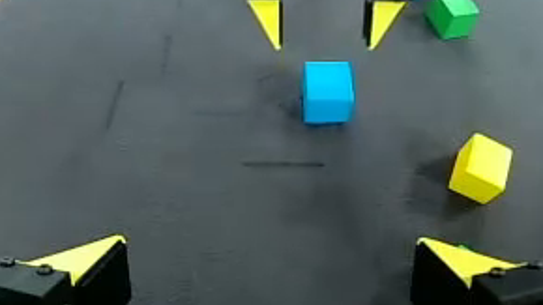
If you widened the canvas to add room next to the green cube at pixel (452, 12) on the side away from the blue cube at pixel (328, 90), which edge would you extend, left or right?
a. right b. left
a
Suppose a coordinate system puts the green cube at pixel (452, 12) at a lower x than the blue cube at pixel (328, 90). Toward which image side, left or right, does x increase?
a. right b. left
b
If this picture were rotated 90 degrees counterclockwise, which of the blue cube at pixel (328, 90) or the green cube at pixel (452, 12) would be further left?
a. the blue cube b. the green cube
b
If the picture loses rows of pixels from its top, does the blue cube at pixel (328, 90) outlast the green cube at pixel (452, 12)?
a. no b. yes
b
